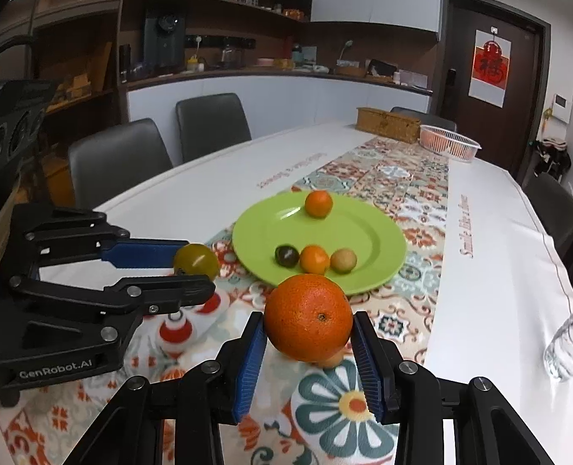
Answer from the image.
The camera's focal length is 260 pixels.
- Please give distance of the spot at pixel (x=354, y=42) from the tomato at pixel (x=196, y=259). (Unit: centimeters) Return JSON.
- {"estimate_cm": 243.6}
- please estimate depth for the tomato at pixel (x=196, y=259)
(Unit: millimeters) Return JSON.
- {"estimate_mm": 141}
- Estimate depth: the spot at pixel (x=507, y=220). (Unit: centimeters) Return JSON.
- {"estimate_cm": 43.2}
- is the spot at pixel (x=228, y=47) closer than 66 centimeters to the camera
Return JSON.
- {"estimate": false}
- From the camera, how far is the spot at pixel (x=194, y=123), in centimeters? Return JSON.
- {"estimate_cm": 103.6}
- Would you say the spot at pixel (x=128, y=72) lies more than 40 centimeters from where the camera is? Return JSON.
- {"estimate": true}
